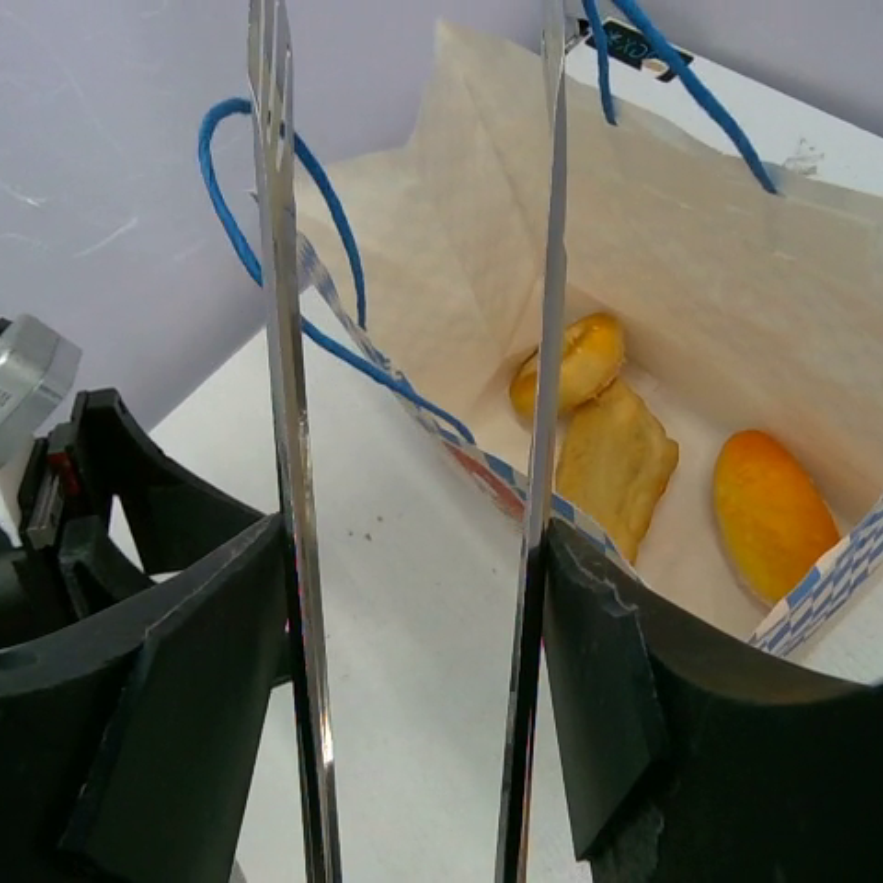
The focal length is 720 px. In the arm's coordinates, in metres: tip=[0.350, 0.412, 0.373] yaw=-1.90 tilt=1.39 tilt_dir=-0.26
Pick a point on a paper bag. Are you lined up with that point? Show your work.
Paper bag: pixel (836, 321)
Going straight down, the gripper lands at: (635, 734)
Error right in the image ~ 0.122 m
Error up in the image ~ 0.132 m
Image right, in the arm's axes = (cos(yaw), sin(yaw)) = (cos(-1.90), sin(-1.90)) = (-0.323, -0.946)
Image up, in the arm's axes = (-sin(yaw), cos(yaw)) = (0.946, -0.323)
Move = error right * image right + error up * image up = 0.122 * (-0.323, -0.946) + 0.132 * (0.946, -0.323) = (0.085, -0.158) m
Target = tip + move = (0.350, 0.412) + (0.085, -0.158) = (0.435, 0.254) m
Distance to move = sqrt(0.085**2 + (-0.158)**2) = 0.179 m
Lined up (within 0.02 m)? 0.179 >= 0.02, so no
